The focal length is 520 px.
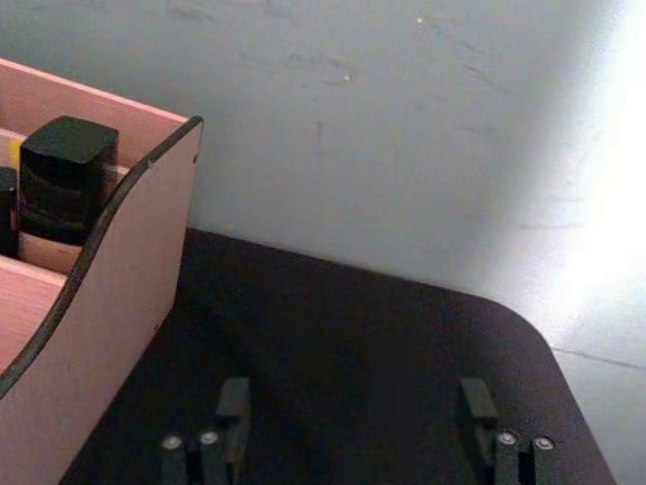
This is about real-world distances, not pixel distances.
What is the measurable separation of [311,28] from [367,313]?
0.215m

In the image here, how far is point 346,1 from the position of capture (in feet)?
1.123

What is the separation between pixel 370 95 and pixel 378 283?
6.25 inches

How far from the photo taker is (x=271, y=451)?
288 millimetres

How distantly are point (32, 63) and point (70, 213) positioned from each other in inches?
8.94

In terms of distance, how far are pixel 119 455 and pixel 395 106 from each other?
28.6 cm

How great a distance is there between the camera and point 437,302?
0.446 m

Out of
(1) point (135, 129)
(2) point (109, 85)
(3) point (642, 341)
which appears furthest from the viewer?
(3) point (642, 341)

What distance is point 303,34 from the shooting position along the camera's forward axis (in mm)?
355

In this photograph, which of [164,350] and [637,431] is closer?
[164,350]

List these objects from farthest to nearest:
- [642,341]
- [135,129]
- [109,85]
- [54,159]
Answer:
[642,341] > [109,85] > [135,129] > [54,159]

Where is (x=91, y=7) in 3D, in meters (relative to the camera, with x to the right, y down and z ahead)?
(-0.159, -0.161, 0.349)

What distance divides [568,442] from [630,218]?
0.649ft

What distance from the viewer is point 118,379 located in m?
0.282

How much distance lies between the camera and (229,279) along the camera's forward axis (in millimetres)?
389

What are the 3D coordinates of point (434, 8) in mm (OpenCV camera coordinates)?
(75, -158, 343)

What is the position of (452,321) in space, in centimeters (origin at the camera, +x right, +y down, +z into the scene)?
(10.8, 6.6, 43.0)

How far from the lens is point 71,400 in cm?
22.2

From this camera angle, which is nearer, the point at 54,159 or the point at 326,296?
the point at 54,159

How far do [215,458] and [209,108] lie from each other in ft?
1.002

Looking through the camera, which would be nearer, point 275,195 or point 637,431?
point 275,195

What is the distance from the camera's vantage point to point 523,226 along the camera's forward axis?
17.12 inches

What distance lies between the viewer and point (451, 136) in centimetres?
39.3
